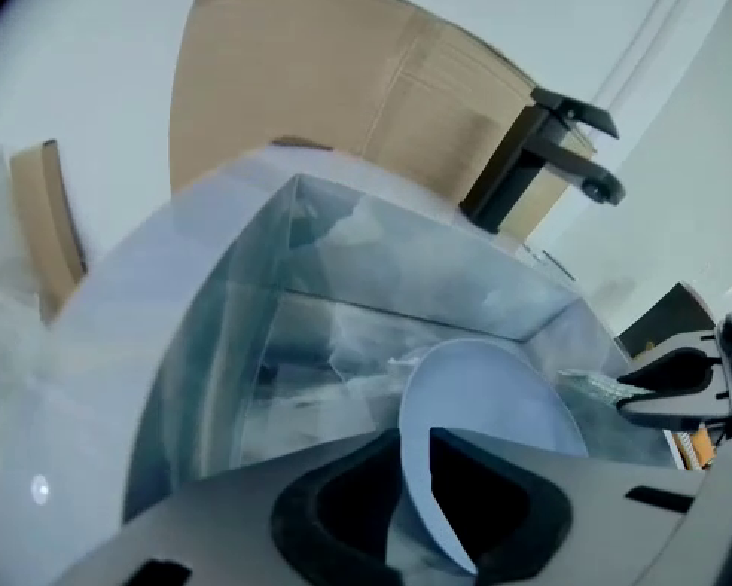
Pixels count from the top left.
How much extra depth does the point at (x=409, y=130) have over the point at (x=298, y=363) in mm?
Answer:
63 mm
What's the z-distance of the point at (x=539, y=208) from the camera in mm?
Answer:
306 mm
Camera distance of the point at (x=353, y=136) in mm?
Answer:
266 mm
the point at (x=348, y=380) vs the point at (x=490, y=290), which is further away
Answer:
The point at (x=490, y=290)
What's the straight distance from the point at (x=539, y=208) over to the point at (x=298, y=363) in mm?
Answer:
424 mm
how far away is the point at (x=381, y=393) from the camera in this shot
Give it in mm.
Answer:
196 mm
